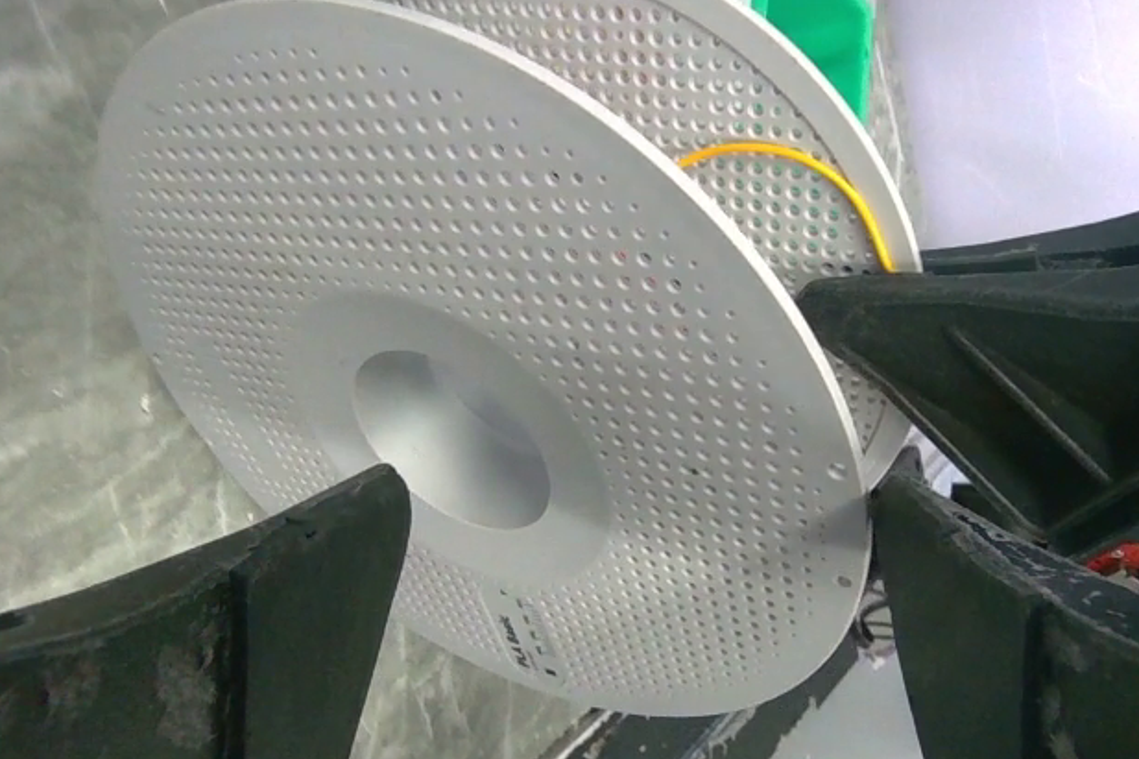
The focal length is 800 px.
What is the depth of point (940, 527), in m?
0.112
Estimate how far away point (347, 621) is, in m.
0.121
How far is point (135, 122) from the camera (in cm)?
16.2
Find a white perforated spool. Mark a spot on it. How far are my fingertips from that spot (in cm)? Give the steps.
Where the fingertips would meet: pixel (638, 479), depth ≈ 14.9 cm
White perforated spool: pixel (442, 287), depth ≈ 15.3 cm
Forward = object depth - fingertip depth = 15.3 - 14.9 = 0.4 cm
Right of the fingertips ≈ -3.8 cm
Down from the fingertips ≈ -3.6 cm
Straight-line distance = sqrt(forward^2 + right^2 + down^2) = sqrt(0.4^2 + (-3.8)^2 + (-3.6)^2) = 5.2 cm
